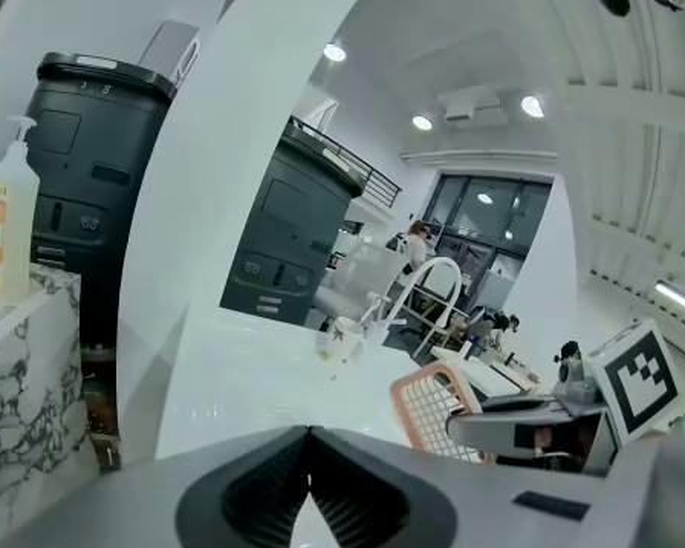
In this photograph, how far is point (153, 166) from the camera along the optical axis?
12.77 inches

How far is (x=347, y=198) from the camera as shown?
3.196 feet

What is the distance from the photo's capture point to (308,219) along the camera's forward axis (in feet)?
2.854

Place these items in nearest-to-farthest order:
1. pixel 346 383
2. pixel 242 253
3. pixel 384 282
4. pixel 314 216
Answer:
pixel 346 383
pixel 242 253
pixel 314 216
pixel 384 282

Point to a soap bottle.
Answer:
(3,225)

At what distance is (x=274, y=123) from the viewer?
41.3 cm

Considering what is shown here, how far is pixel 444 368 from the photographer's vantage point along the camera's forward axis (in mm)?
206

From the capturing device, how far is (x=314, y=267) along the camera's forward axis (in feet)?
3.202

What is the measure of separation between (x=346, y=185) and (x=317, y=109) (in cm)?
615.3

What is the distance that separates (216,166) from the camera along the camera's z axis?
38.3 cm

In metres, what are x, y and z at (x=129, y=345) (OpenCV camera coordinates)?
(-0.471, 0.142, 0.363)

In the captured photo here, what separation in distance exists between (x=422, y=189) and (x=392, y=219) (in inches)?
55.89

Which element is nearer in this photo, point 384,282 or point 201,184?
point 201,184

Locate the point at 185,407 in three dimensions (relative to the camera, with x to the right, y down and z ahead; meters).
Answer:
(-0.177, 0.150, 0.196)

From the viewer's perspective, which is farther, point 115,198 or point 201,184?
point 115,198

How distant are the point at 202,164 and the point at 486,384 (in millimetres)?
1518

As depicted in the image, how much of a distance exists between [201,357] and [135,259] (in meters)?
0.251

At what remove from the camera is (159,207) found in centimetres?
34.9
